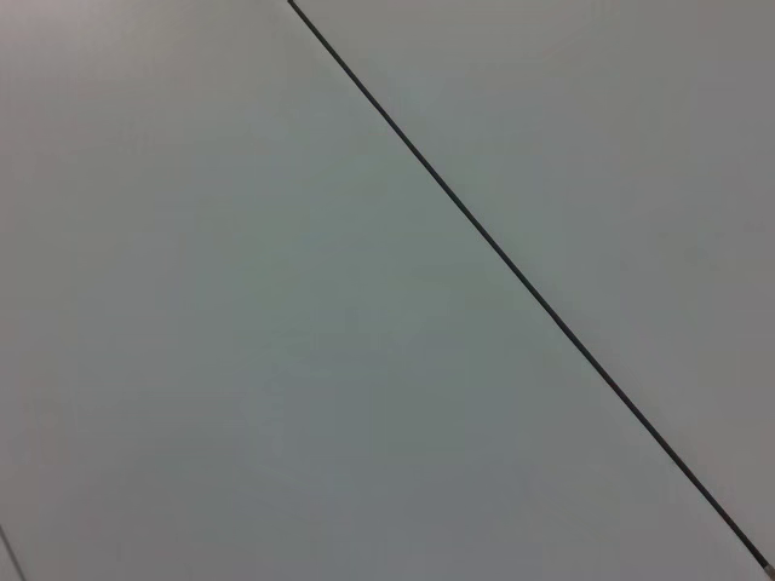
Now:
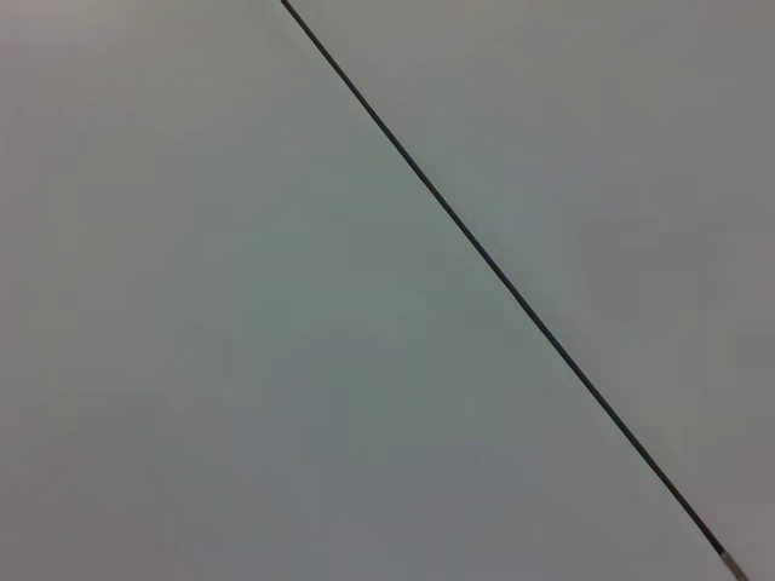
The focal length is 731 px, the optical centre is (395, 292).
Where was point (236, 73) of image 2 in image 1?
[280, 111]
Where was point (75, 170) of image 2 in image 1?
[131, 207]
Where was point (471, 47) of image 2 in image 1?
[504, 79]
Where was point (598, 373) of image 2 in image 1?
[638, 392]
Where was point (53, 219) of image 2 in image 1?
[112, 255]
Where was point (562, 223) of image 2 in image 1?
[598, 246]
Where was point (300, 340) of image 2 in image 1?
[348, 365]
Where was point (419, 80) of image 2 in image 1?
[454, 112]
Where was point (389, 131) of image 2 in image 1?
[427, 162]
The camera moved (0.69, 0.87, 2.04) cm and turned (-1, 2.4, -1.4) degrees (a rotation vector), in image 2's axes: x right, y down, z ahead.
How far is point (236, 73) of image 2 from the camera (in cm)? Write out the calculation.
Same point in image 1: (280, 111)
Lens distortion: small
Without the rotation = (280, 111) rotated by (1, -2.4, 1.4) degrees = (252, 93)
Parallax in y = 93 - 73 = 20 px
Pixels from centre = 93 - 292 = -199 px
Depth = (focal length * move down - pixels from centre * move ahead) / parallax = (731 * 0.87 - (-199) * 2.04) / 20 = (635.97 - (-405.96)) / 20 = 1041.93 / 20 = 52.1 cm
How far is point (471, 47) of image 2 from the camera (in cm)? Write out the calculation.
Same point in image 1: (504, 79)
Lens distortion: small
Without the rotation = (504, 79) rotated by (1, -2.4, 1.4) degrees = (479, 69)
Parallax in y = 69 - 47 = 22 px
Pixels from centre = 69 - 292 = -223 px
Depth = (focal length * move down - pixels from centre * move ahead) / parallax = (731 * 0.87 - (-223) * 2.04) / 22 = (635.97 - (-454.92)) / 22 = 1090.89 / 22 = 49.6 cm
